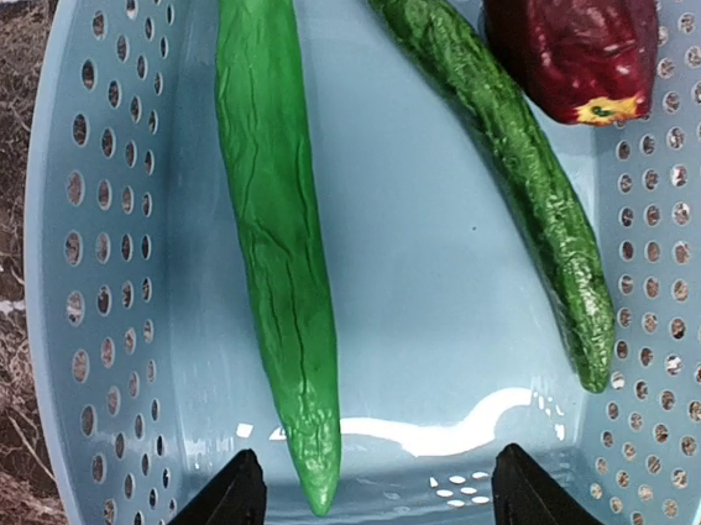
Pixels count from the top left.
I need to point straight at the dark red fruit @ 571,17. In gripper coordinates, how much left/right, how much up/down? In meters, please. Right 0.063 m / up 0.108 m
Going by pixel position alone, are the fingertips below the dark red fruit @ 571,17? Yes
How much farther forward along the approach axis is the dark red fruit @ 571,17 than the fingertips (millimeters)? 73 mm
